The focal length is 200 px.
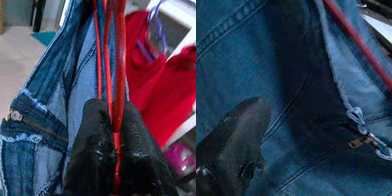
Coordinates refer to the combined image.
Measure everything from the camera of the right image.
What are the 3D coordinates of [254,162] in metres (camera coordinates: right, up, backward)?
(-0.015, -0.025, -0.081)

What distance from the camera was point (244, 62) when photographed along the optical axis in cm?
18.9

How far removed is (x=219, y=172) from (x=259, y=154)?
0.106ft

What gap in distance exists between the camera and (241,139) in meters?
0.073

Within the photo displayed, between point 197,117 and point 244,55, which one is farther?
point 197,117

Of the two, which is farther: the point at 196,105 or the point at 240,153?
the point at 196,105

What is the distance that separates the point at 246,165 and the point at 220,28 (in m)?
0.147

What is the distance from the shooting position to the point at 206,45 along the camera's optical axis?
0.659 ft

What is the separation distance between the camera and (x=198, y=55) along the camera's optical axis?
0.207 m

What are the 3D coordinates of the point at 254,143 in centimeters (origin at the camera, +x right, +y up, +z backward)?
(-1.5, -1.8, -8.1)

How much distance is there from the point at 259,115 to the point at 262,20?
0.106 m

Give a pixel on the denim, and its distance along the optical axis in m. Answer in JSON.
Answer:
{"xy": [254, 48], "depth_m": 0.181}

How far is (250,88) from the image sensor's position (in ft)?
0.644

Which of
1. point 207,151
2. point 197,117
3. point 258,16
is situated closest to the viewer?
point 207,151

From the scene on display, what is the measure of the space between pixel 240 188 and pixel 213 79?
16.6cm

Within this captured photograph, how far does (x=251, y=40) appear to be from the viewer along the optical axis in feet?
0.586

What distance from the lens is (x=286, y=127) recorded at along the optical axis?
0.638 feet

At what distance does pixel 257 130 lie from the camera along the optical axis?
3.37 inches
